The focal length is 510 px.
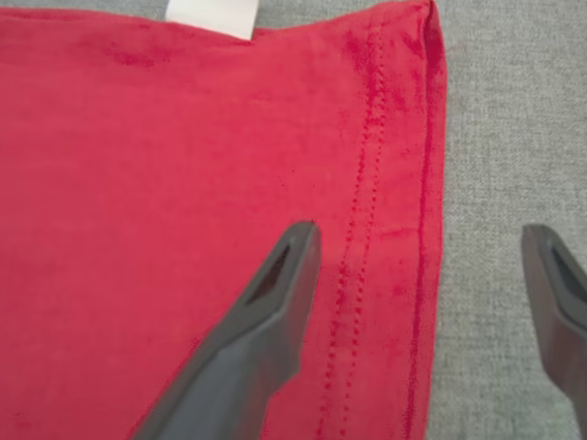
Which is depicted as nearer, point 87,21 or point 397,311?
point 397,311

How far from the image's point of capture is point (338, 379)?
11.0 centimetres

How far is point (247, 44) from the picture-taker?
0.164 meters

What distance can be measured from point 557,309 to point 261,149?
0.298 feet

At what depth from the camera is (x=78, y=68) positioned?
0.553 feet

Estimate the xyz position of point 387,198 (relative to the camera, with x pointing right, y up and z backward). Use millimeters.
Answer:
(24, 5, -129)

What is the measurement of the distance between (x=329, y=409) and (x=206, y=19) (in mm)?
121

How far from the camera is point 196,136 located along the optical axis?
5.87 inches

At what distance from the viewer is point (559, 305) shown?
7.7cm

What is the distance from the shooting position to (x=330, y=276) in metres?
0.121

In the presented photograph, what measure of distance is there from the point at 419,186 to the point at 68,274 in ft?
0.284

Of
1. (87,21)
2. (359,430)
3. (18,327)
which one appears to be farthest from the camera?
(87,21)

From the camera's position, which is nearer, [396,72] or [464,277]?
[464,277]

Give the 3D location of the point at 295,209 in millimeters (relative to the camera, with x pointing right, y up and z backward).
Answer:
(1, 3, -133)

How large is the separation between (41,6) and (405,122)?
0.460ft

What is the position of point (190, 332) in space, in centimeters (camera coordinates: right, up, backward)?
(-2.2, -2.4, -12.1)

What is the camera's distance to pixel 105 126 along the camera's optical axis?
155 mm

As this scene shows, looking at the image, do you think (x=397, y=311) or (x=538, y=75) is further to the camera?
(x=538, y=75)

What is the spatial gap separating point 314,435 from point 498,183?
76 mm

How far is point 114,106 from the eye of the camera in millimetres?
159

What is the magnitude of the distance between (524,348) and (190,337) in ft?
0.241

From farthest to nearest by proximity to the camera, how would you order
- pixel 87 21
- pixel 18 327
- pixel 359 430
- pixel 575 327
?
1. pixel 87 21
2. pixel 18 327
3. pixel 359 430
4. pixel 575 327

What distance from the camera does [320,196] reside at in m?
0.133
